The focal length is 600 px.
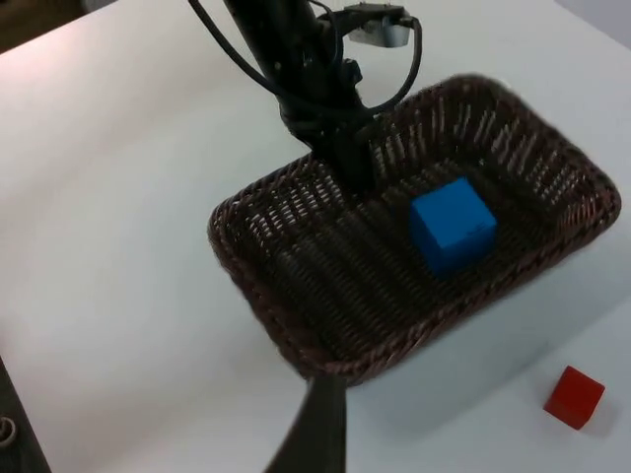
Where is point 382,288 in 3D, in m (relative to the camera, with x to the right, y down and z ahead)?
(0.058, 0.030, 0.510)

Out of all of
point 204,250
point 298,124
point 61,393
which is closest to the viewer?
point 298,124

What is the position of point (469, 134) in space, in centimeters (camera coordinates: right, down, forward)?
(14.8, -11.3, 57.4)

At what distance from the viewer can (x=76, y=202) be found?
59.3cm

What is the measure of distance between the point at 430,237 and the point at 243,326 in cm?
17.3

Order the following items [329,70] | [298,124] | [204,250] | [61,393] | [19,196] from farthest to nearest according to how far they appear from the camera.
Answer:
1. [19,196]
2. [204,250]
3. [61,393]
4. [298,124]
5. [329,70]

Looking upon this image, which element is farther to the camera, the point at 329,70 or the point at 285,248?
the point at 285,248

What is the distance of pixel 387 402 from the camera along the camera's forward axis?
46.7 centimetres

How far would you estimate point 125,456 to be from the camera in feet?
1.500

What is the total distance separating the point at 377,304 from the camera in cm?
50.3

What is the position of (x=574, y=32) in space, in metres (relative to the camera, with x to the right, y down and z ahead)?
(0.293, -0.250, 0.684)

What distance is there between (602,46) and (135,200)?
52.9cm

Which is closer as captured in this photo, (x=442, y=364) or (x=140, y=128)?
(x=442, y=364)

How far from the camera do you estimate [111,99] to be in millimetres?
670

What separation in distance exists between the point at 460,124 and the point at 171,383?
1.152 feet

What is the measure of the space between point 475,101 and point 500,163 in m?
0.061

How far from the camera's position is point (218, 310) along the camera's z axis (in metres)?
0.519

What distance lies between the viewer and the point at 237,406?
0.473m

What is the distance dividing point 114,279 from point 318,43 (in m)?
0.283

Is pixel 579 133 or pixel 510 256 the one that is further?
pixel 579 133

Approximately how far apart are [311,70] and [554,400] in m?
0.291

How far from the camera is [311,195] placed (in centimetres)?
53.1

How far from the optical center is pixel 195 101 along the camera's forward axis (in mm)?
661
